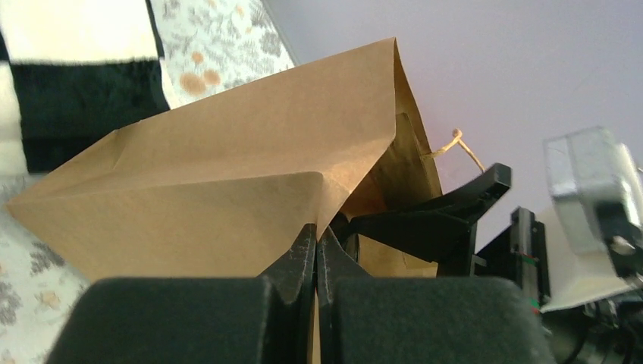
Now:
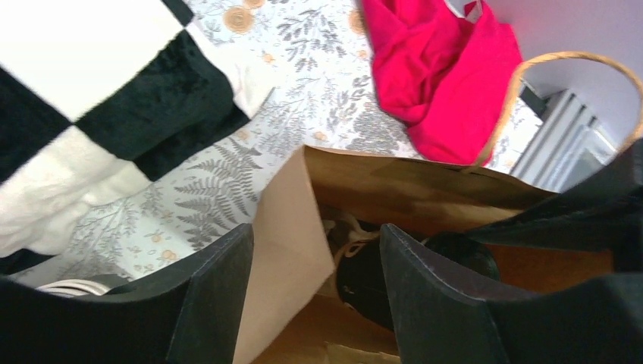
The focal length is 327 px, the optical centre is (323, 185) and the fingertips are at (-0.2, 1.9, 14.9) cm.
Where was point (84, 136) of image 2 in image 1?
[10, 79]
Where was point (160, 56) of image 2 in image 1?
[131, 64]
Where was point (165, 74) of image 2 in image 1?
[126, 78]
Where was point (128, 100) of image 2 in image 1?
[80, 78]
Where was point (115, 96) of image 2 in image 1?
[71, 68]
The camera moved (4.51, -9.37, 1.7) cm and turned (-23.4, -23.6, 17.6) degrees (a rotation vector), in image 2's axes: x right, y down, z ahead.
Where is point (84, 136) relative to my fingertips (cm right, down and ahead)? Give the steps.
Same point in image 1: (10, 79)
Lens distortion: small
Corrected for the turn = (10, 79) rotated by (23.4, 23.6, -17.6) degrees = (145, 36)
Parallax in y = 36 - 136 = -100 px
Pixels from centre = 36 - 185 = -149 px
Depth = (focal length × move down - pixels from centre × move ahead) / parallax = (327 × (-9.37) - (-149) × 1.7) / (-100) = (-3063.99 - (-253.3)) / (-100) = -2810.69 / (-100) = 28.1 cm
Right of the camera ≈ -20.8 cm
Down from the camera ≈ -4.3 cm
Offset = (right, down, depth) - fingertips = (-20.8, -4.3, 28.1) - (-0.2, 1.9, 14.9) = (-20.6, -6.2, 13.2) cm
If I closed now, would that point be between the fingertips? no
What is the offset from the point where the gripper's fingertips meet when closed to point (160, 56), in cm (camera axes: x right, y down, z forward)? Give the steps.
Same point in image 1: (131, 64)
Lens distortion: small
Corrected for the turn = (131, 64) rotated by (23.4, 23.6, -17.6) degrees = (214, -30)
Parallax in y = -30 - 56 = -86 px
Pixels from centre = -30 - 185 = -215 px
Depth = (focal length × move down - pixels from centre × move ahead) / parallax = (327 × (-9.37) - (-215) × 1.7) / (-86) = (-3063.99 - (-365.5)) / (-86) = -2698.49 / (-86) = 31.4 cm
Right of the camera ≈ -15.9 cm
Down from the camera ≈ -12.5 cm
Offset = (right, down, depth) - fingertips = (-15.9, -12.5, 31.4) - (-0.2, 1.9, 14.9) = (-15.7, -14.4, 16.5) cm
If I closed now, would that point be between the fingertips? no
